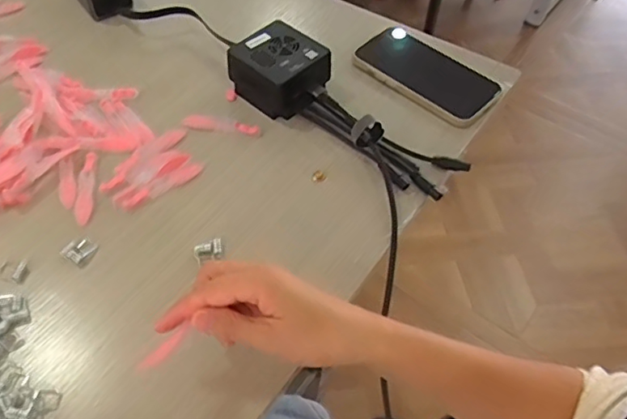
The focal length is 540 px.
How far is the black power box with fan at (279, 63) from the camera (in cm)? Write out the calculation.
Edge pixels: (232, 45), (311, 102)
True size ≈ 9.6 cm
Size in pixels = √((311 − 232)² + (102 − 45)²) = 97 px
Distance = focal length × true size ÷ size in pixels = 540 × 9.6 ÷ 97 = 53.4 cm
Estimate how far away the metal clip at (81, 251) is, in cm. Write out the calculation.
Edge pixels: (89, 239), (70, 261)
True size ≈ 2.4 cm
Size in pixels = √((89 − 70)² + (261 − 239)²) = 29 px
Distance = focal length × true size ÷ size in pixels = 540 × 2.4 ÷ 29 = 44.7 cm
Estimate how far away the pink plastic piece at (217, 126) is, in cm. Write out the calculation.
Edge pixels: (183, 120), (260, 129)
True size ≈ 7.6 cm
Size in pixels = √((260 − 183)² + (129 − 120)²) = 78 px
Distance = focal length × true size ÷ size in pixels = 540 × 7.6 ÷ 78 = 52.6 cm
